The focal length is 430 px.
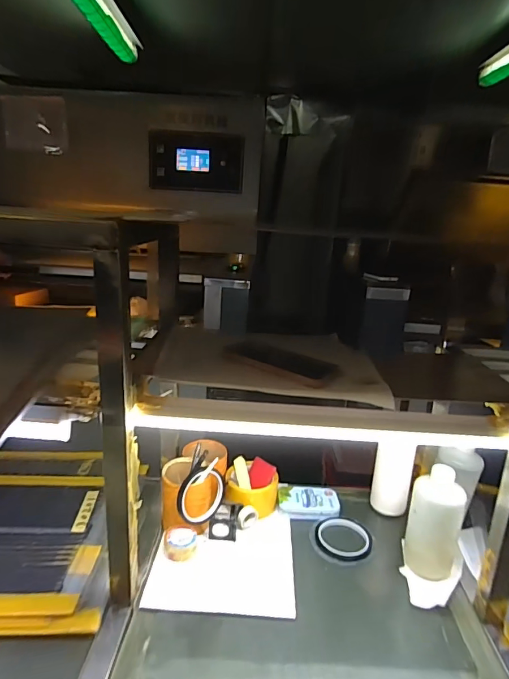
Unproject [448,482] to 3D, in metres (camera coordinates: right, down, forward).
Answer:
(0.291, 0.214, 0.647)

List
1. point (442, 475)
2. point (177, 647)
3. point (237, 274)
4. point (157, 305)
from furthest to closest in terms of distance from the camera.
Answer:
point (237, 274)
point (157, 305)
point (442, 475)
point (177, 647)

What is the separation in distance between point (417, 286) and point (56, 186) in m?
2.06

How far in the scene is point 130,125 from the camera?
7.323ft

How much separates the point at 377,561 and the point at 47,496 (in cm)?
59.5

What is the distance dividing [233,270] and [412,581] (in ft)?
4.45

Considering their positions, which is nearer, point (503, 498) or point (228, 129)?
point (503, 498)

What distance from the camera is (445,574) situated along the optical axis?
64.6cm

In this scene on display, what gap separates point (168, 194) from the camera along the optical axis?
2366mm

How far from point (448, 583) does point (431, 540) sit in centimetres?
7.7

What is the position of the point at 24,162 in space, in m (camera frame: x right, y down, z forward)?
(-1.187, -0.913, 2.228)

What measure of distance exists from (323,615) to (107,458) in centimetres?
37.1

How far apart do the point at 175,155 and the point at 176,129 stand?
4.96 inches

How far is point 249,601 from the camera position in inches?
24.30

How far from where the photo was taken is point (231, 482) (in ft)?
2.57

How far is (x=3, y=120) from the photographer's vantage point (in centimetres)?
205.4

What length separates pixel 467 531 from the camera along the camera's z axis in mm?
788

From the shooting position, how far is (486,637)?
22.90 inches

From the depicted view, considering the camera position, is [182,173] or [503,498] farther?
[182,173]

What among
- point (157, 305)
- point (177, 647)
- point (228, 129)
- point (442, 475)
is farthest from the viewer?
point (228, 129)

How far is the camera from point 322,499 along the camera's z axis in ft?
2.66

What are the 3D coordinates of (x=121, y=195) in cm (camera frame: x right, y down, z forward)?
(-73.4, -79.7, 239.5)
